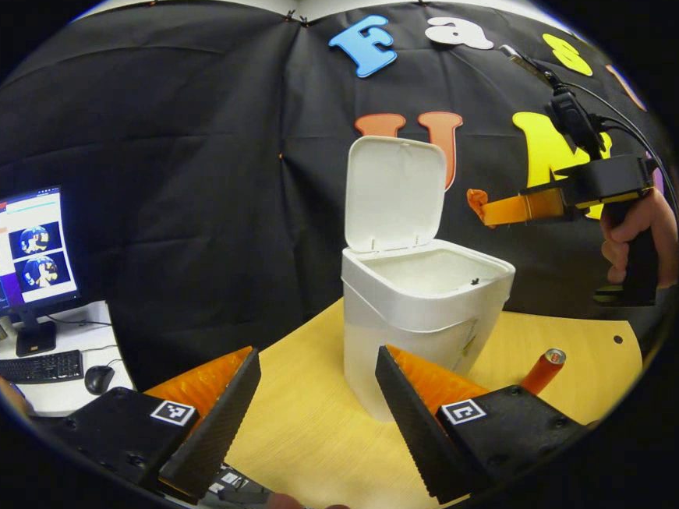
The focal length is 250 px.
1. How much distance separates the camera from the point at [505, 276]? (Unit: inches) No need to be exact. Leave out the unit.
11
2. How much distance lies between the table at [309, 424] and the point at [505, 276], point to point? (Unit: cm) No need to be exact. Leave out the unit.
39
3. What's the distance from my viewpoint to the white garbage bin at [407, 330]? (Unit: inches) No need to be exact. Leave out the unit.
9
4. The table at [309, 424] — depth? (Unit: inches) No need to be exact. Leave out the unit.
13
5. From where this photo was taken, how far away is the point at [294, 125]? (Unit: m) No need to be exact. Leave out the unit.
0.70
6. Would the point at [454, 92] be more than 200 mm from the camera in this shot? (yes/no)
yes
